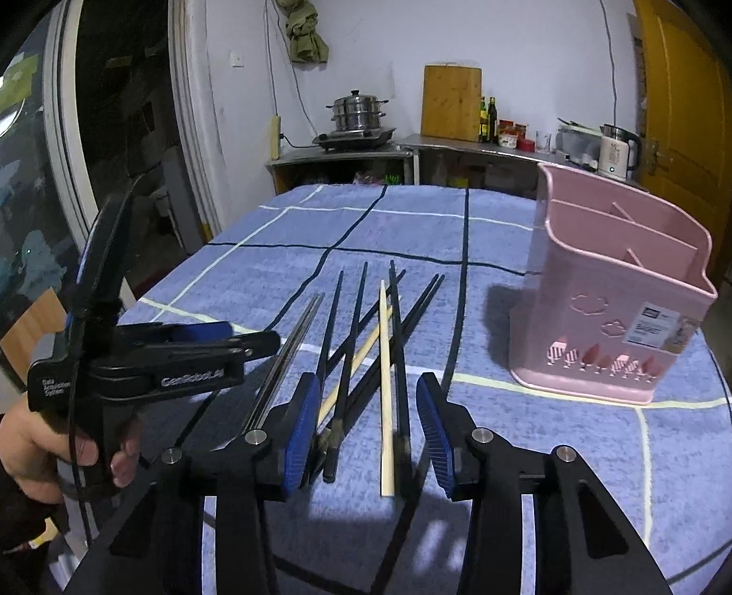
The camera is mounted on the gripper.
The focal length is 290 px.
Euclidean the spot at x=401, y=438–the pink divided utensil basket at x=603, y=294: 14.9 centimeters
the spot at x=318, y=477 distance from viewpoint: 14.5 centimeters
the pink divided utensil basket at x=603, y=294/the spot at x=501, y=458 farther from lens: the pink divided utensil basket at x=603, y=294
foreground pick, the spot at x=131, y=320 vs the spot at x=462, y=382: the spot at x=462, y=382
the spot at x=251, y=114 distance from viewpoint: 111.4 centimeters
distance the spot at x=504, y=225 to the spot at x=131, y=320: 54.7 centimeters
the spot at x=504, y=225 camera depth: 40.4 centimeters
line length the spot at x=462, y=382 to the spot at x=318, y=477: 11.6 centimeters
